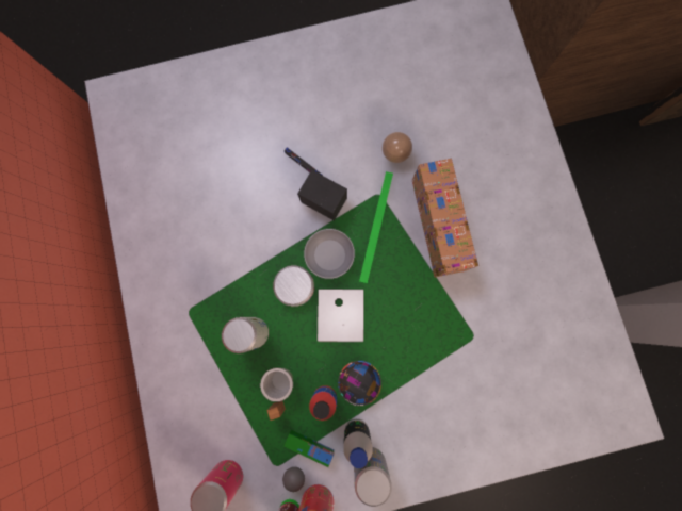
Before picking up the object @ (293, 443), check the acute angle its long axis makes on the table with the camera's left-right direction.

24 deg

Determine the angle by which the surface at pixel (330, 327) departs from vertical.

90 deg

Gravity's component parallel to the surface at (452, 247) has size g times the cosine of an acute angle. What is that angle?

90 deg

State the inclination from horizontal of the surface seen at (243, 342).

1 deg

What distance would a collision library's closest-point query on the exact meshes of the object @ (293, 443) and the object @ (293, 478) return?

1.1 inches

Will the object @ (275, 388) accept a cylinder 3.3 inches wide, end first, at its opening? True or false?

false

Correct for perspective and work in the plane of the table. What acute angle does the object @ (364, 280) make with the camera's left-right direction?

76 deg

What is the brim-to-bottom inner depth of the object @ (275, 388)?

2.4 inches

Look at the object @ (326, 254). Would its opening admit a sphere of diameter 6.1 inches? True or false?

false

